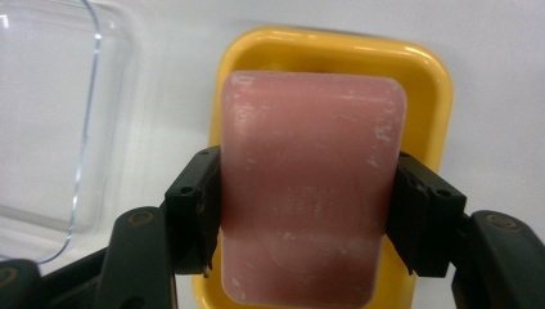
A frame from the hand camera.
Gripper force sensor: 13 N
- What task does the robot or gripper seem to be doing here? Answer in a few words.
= Moving a bar into or out of a tray
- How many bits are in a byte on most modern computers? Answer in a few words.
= Eight bits
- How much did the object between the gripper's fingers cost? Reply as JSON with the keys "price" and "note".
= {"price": null, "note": "The price can't be told from the photo."}
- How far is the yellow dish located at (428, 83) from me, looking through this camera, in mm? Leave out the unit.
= 106
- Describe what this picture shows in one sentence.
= A black gripper holds a pink bar that looks like soap over a yellow tray on a pale surface, with a clear plastic container to the left.
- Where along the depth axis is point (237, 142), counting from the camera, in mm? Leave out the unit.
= 67
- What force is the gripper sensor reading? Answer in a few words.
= 13 N
